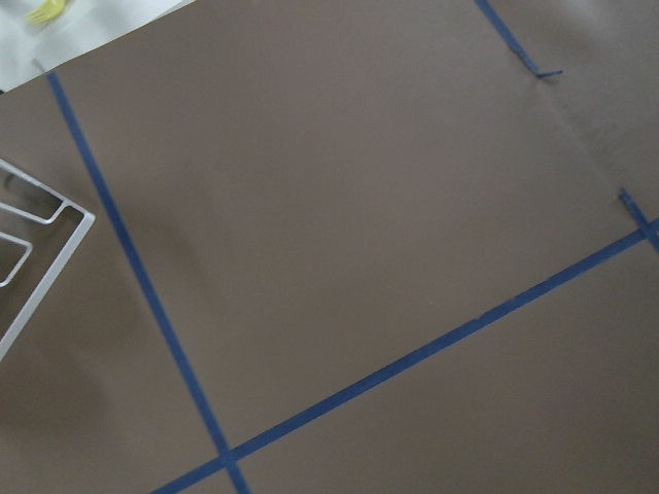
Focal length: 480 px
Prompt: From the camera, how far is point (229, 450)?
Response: 0.385 metres.

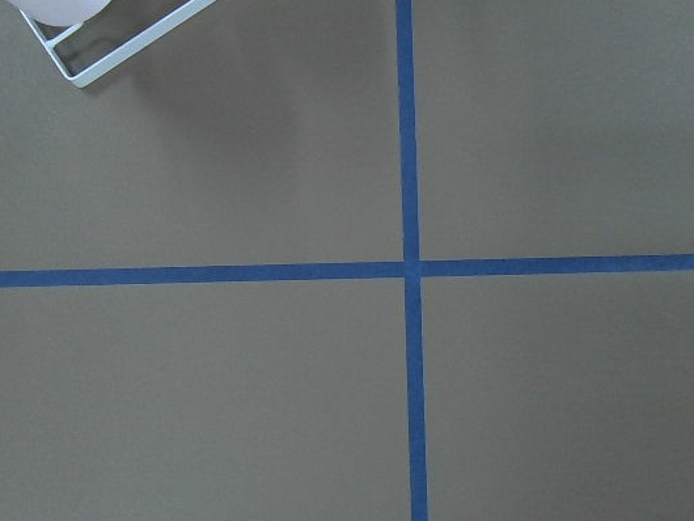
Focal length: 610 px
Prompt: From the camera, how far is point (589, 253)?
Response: 0.376 metres.

